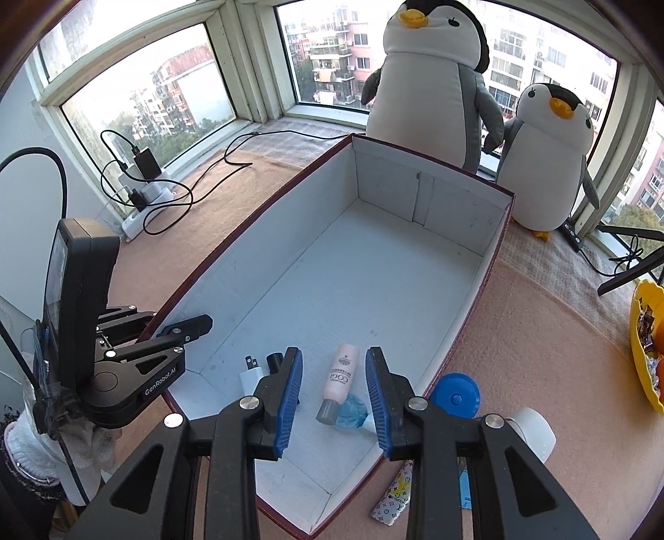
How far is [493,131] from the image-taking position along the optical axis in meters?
0.234

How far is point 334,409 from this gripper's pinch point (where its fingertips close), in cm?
9.8

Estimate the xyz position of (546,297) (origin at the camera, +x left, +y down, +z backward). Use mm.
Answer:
(-263, 11, -236)

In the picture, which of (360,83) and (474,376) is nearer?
(474,376)

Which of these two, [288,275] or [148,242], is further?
[148,242]

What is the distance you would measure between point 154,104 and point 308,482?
70.3 cm

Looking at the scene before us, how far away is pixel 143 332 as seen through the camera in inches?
6.39

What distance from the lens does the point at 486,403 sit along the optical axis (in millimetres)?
197

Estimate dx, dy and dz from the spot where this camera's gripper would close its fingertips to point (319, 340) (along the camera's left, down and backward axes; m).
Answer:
(0.015, 0.015, -0.121)

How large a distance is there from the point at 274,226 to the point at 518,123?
32.3 cm

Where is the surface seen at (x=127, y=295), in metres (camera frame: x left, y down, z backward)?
(0.336, 0.012, -0.318)

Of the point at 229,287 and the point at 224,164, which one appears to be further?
the point at 224,164

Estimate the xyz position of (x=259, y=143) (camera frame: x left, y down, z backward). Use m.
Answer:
(0.160, -0.316, -0.479)

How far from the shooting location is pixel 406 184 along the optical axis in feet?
0.879

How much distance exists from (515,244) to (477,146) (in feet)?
0.470

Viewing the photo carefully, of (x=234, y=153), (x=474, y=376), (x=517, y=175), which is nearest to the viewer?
(x=474, y=376)

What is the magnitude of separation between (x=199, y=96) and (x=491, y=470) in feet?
2.356

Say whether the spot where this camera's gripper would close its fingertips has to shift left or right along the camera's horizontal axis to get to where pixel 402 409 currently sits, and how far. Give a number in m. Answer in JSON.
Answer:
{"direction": "right", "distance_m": 0.022}

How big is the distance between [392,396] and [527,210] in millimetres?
332

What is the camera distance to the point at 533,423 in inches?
5.42

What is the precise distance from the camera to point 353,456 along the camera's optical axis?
0.193m

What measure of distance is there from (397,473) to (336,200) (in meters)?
0.304

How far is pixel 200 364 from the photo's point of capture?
0.239m

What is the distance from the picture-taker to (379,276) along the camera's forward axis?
278 mm

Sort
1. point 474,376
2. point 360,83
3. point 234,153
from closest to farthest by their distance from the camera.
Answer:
point 474,376 < point 360,83 < point 234,153

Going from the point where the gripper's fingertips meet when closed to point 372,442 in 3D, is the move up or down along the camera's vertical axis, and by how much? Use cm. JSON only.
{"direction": "down", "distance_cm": 10.0}

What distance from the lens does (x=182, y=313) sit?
190mm
